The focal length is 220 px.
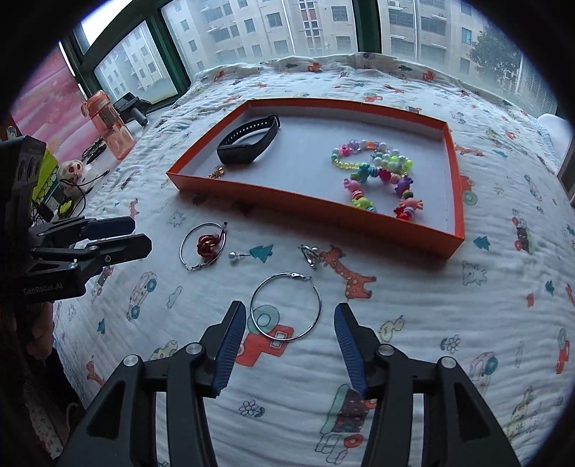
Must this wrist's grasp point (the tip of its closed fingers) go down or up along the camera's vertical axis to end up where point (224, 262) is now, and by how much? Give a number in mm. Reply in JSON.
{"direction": "up", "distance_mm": 25}

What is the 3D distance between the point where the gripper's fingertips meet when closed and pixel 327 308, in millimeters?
29

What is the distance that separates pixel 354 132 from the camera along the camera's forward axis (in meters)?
0.242

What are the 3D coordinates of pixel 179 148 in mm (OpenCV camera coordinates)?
(-190, -174, 321)

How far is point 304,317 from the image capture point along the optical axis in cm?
14.3

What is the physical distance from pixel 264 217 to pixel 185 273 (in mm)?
87

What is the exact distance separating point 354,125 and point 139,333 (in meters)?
0.340

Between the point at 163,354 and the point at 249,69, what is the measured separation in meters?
0.645

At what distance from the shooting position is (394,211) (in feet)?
0.517

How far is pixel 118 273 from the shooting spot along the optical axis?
7.81 inches

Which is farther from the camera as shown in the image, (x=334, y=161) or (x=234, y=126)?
(x=234, y=126)

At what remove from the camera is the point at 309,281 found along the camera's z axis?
0.515 ft

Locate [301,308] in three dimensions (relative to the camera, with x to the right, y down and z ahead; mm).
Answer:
(9, 41, 147)

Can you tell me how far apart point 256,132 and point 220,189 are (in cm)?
13.7

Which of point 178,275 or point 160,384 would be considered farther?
point 178,275

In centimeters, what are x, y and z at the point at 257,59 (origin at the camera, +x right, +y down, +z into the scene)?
(-9.0, -54.3, 45.6)

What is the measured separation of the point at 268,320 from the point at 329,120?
269mm

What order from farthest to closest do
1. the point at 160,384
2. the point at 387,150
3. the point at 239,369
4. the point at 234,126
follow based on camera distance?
the point at 234,126 → the point at 387,150 → the point at 239,369 → the point at 160,384

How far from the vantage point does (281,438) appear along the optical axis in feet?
0.327

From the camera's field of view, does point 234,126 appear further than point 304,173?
Yes

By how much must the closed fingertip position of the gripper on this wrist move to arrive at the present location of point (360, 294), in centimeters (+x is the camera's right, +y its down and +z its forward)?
(4.8, -0.5, 1.5)

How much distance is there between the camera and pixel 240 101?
0.368m

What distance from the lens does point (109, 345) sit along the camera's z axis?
0.495 ft

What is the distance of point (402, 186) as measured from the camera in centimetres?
17.1

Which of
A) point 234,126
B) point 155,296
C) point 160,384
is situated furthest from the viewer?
point 234,126

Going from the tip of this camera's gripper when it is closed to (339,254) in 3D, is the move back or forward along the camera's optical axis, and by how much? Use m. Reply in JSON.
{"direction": "forward", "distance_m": 0.034}

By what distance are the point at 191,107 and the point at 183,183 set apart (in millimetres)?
372
